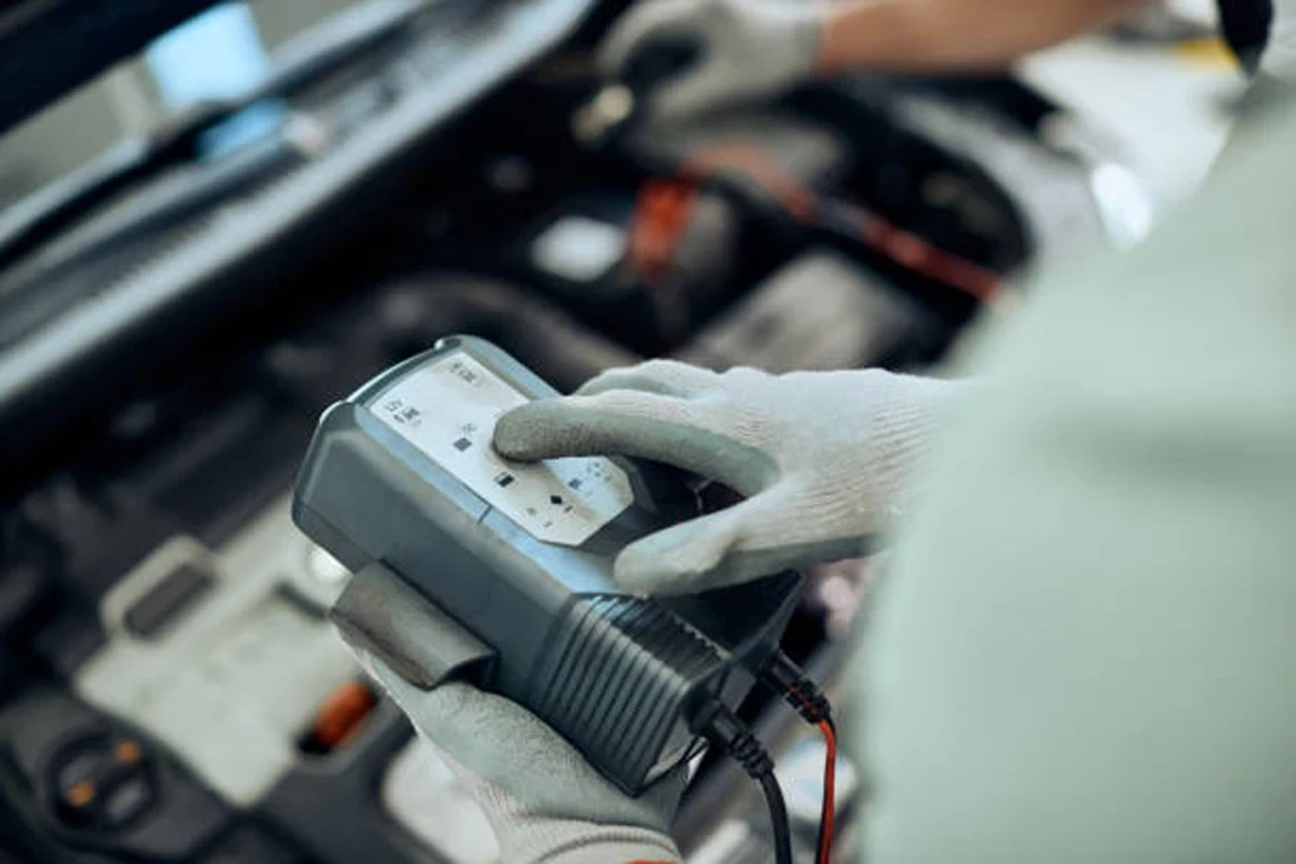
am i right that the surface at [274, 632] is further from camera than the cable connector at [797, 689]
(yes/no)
Yes
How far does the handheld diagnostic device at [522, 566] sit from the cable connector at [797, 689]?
Around 12 cm
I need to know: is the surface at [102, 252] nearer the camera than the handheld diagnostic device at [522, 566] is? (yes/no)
No
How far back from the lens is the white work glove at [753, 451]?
Around 72 cm
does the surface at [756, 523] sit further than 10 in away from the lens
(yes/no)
Yes
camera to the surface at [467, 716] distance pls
Around 70 cm
